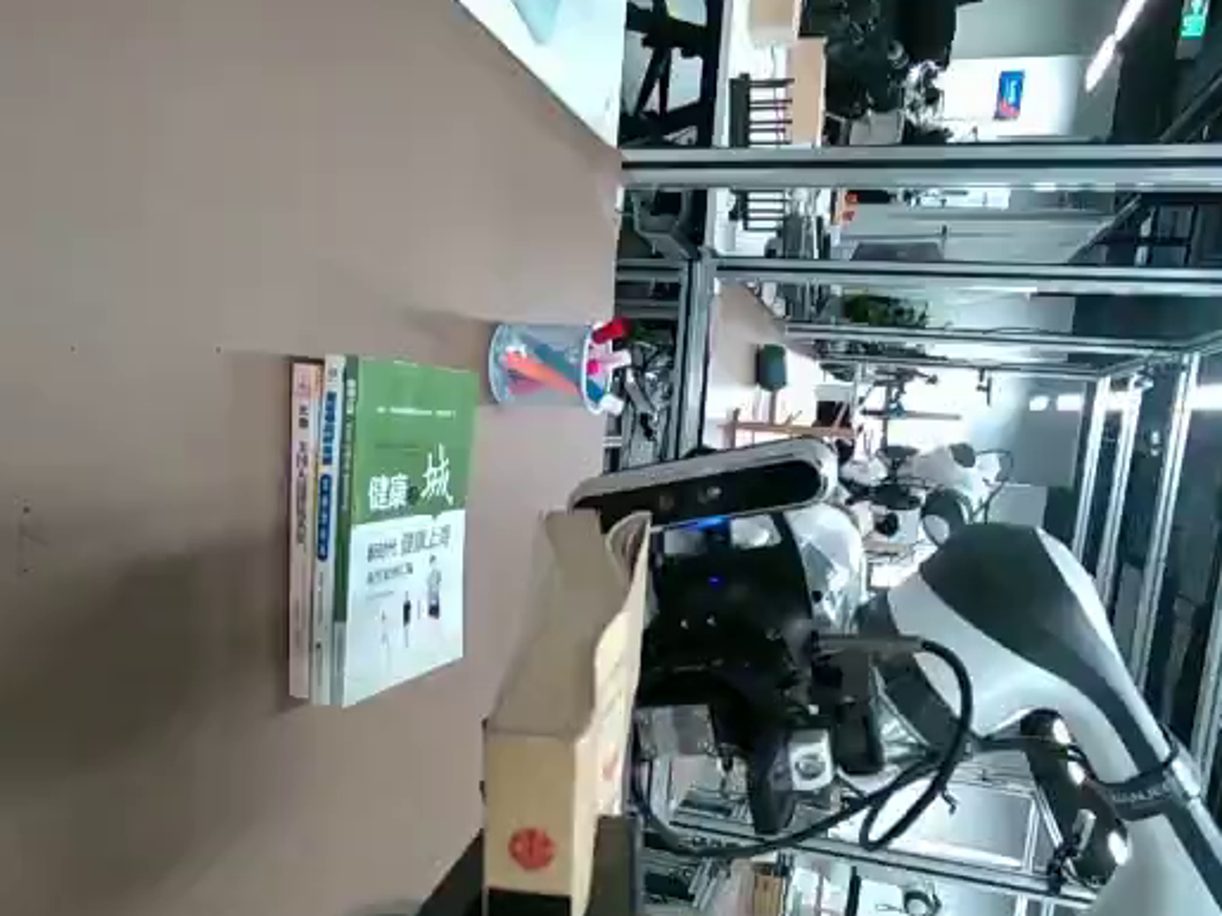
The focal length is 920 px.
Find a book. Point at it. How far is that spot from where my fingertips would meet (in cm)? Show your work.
Where the fingertips would meet: pixel (558, 864), depth ≈ 15.6 cm
Book: pixel (409, 416), depth ≈ 66.3 cm
Forward = object depth - fingertip depth = 66.3 - 15.6 = 50.7 cm
Right of the fingertips ≈ -13.4 cm
Down from the fingertips ≈ -15.8 cm
Distance = sqrt(forward^2 + right^2 + down^2) = sqrt(50.7^2 + (-13.4)^2 + (-15.8)^2) = 54.8 cm
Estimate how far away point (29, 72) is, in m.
0.40
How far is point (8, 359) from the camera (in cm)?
40.7
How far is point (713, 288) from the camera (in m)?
1.83
